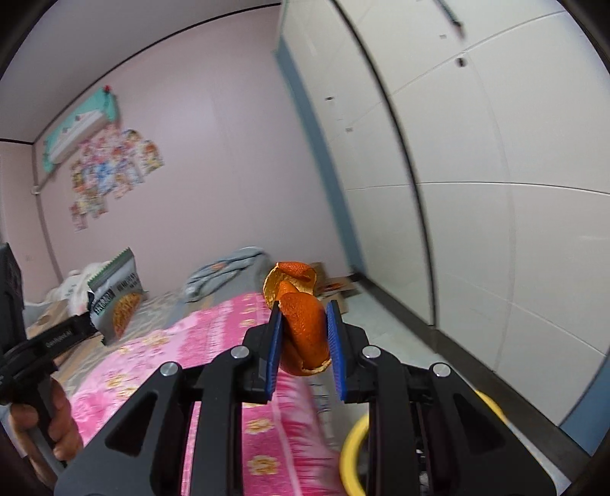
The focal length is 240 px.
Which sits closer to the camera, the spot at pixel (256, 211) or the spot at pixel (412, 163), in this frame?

spot at pixel (412, 163)

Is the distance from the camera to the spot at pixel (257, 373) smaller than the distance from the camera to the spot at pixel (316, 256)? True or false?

True

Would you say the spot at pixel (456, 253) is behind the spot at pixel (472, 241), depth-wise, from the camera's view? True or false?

True

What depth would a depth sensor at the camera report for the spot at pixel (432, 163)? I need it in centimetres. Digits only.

60.5

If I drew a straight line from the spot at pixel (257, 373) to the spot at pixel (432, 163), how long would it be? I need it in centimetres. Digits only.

73.1

